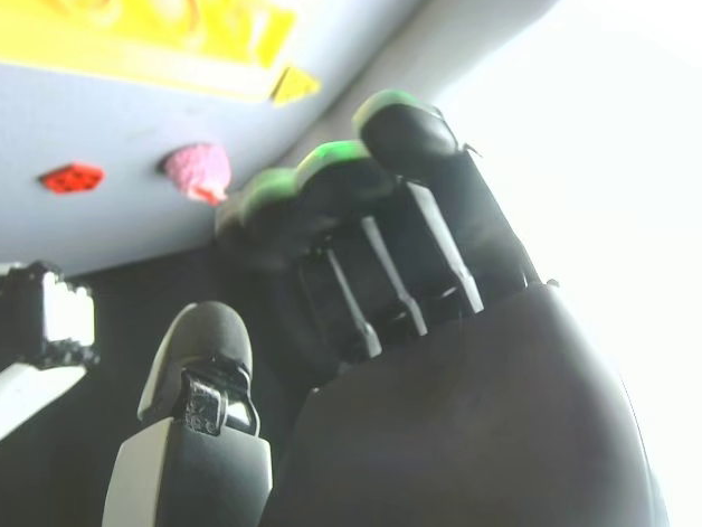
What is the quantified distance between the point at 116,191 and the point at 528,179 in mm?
457

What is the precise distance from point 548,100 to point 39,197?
501 mm

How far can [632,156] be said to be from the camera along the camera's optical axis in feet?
0.923

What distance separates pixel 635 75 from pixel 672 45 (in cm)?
2.7

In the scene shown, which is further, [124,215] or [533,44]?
[124,215]

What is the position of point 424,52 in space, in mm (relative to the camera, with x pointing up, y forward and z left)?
(207, 357, -72)

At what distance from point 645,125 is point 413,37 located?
0.736ft

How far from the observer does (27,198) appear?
14.88 inches

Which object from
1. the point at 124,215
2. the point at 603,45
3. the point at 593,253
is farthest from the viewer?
the point at 124,215

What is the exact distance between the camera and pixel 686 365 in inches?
11.95

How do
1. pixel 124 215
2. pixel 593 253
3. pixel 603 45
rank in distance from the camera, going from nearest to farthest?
pixel 603 45, pixel 593 253, pixel 124 215

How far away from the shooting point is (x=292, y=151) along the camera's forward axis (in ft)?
1.730

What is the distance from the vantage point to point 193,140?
0.408 m

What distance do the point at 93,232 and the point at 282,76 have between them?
345 mm

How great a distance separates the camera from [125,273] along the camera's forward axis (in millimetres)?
640

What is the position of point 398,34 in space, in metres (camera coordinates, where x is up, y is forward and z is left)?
(0.234, 0.373, -0.049)

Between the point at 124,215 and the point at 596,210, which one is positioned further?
the point at 124,215

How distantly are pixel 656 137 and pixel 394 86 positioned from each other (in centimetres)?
24.4

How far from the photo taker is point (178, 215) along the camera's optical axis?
0.576m

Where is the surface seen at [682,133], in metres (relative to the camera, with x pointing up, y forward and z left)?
(0.096, 0.251, -0.244)

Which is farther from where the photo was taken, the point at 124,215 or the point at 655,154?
the point at 124,215

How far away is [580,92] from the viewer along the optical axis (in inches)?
11.40

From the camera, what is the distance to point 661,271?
29.7cm
